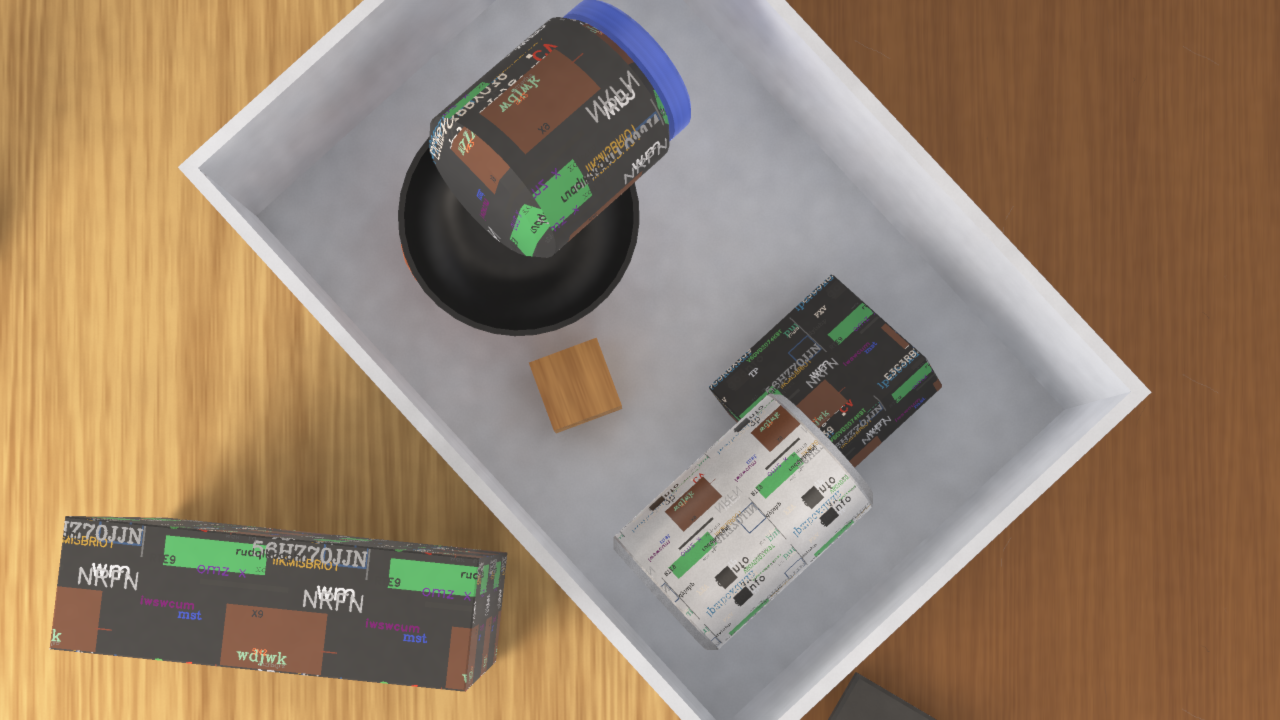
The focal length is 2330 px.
The jar at <560, 127> appears at a camera distance of 1.045 metres.
The depth of the box at <278, 600> is 1.008 metres.
The estimated depth of the spot at <518, 451> from the camera is 1.235 metres.
As the crow flies, the can at <744, 521> to the jar at <560, 127> is 0.204 metres.
The picture puts the can at <744, 521> at a depth of 1.090 metres.
The depth of the spot at <153, 164> is 1.248 metres.
